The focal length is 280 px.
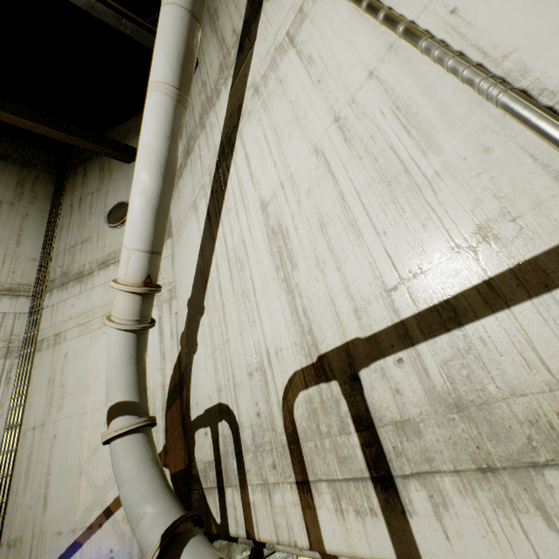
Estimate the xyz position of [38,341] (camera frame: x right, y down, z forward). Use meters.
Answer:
(-5.49, 1.42, 6.37)

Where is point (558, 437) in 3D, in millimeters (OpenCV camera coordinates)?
(1266, 715, 1268)

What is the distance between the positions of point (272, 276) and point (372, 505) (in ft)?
6.97

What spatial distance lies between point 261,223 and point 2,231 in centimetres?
810

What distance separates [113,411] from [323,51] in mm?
4872

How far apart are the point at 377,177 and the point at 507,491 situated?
6.73 feet

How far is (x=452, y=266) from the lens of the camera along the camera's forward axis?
1.70m

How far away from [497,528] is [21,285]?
9458 millimetres

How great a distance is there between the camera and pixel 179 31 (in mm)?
3426

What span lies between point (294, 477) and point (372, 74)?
3574mm

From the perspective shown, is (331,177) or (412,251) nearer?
(412,251)

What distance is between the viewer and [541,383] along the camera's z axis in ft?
4.37

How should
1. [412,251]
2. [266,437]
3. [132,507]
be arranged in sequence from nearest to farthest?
[412,251]
[266,437]
[132,507]

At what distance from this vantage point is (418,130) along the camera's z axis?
1979 millimetres

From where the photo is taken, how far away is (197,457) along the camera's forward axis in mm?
4051

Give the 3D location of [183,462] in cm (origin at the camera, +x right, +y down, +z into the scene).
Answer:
(-147, 282, 430)

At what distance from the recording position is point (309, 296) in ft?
8.66

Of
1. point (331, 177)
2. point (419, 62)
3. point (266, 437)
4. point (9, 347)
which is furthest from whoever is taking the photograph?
point (9, 347)

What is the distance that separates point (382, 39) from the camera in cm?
233

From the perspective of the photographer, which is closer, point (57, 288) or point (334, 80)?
point (334, 80)

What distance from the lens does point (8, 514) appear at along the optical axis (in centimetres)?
491

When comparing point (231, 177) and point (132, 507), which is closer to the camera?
point (132, 507)

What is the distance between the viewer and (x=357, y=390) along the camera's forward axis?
211cm
